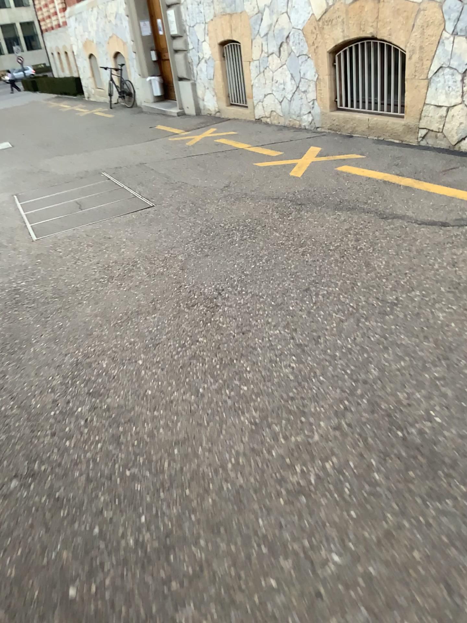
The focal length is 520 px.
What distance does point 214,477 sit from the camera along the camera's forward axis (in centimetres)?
181

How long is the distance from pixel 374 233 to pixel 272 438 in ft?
6.71

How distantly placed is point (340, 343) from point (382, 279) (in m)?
0.67

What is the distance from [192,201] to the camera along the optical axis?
16.3 ft

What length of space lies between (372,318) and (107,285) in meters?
1.86

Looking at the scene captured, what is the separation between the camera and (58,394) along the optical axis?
2463 mm

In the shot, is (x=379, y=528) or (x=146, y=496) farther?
(x=146, y=496)

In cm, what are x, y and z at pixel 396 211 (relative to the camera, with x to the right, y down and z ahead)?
(121, -68, 380)

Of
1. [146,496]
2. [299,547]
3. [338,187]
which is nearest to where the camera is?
[299,547]

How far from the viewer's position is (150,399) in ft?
7.49

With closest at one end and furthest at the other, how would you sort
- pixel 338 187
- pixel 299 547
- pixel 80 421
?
pixel 299 547 < pixel 80 421 < pixel 338 187

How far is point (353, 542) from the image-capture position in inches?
58.6

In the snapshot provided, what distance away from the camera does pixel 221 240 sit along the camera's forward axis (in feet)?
12.9

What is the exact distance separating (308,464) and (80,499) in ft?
2.68

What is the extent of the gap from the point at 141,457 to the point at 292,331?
1.01m

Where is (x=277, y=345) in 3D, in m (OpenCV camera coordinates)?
(0.22, 0.20, 2.50)

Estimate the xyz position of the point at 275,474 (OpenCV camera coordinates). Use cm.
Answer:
(15, 58, 177)

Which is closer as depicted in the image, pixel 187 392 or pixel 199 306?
pixel 187 392

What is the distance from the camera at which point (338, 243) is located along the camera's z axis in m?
3.49

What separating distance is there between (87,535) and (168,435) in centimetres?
48

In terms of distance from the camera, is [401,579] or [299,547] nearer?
[401,579]

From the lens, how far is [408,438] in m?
1.81

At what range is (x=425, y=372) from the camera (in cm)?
212
